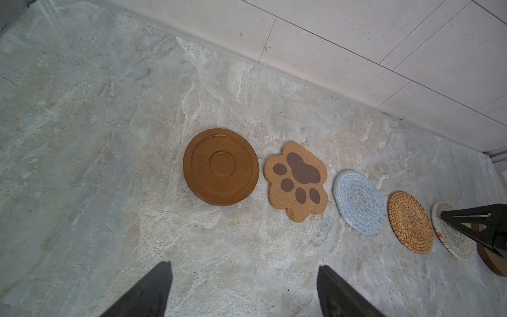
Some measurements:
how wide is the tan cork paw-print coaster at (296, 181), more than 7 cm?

Yes.

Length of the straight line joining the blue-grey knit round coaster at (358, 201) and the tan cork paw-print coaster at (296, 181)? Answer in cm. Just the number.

12.3

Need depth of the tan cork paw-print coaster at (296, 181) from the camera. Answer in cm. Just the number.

28.8

